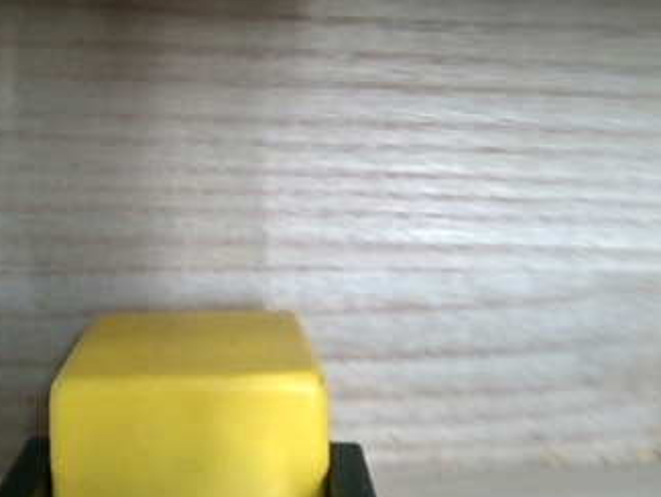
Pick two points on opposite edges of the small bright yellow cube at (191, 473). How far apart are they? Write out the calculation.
Real size ≈ 4.9 cm
Opposite edges: (52, 479), (329, 468)
Size in the image = √((329 - 52)² + (479 - 468)²) = 277 px
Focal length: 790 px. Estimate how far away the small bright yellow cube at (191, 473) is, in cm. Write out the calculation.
Distance = focal length · real size / size in the image = 790 · 4.9 / 277 = 14.0 cm
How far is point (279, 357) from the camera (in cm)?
15.1
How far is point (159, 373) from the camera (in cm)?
14.3
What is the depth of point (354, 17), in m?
0.204
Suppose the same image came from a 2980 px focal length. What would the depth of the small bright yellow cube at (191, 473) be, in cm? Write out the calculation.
Distance = focal length · real size / size in the image = 2980 · 4.9 / 277 = 52.7 cm
